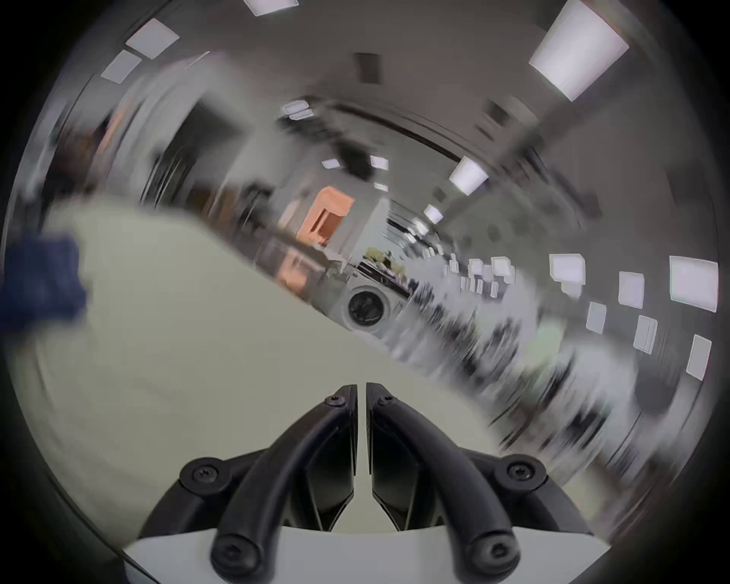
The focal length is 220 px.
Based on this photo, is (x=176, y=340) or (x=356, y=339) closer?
(x=176, y=340)

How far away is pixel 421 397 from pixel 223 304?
81.2cm

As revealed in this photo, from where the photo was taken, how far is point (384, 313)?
2.090 meters

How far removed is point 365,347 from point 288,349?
0.443 metres

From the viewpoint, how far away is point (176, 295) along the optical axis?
14.93 inches

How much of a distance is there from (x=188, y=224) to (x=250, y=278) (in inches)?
17.45

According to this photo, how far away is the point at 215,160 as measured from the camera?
4.075m

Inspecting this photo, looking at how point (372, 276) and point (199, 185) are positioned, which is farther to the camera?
point (199, 185)

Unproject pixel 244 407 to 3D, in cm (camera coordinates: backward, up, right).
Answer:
(-30.0, -19.6, -20.6)

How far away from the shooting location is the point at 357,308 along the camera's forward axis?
7.049 feet

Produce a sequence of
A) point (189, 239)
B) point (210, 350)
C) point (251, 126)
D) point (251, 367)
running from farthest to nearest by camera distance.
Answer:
1. point (251, 126)
2. point (189, 239)
3. point (251, 367)
4. point (210, 350)

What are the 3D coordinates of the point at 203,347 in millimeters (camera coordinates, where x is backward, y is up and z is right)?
(-336, -107, -315)

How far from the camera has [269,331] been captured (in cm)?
55.4

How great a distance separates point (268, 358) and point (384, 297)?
1.658 meters

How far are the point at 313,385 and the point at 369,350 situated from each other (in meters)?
0.466

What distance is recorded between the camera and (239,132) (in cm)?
394.9

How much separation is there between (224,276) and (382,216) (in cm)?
596.2

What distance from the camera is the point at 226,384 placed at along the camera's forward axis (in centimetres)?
30.9

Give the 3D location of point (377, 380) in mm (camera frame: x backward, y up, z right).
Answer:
(-715, -308, 42)

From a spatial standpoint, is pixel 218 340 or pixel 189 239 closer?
pixel 218 340

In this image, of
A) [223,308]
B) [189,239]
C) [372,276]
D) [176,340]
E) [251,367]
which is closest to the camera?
[176,340]

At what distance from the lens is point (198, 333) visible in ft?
1.157

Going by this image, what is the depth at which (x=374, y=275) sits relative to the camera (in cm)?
203.7
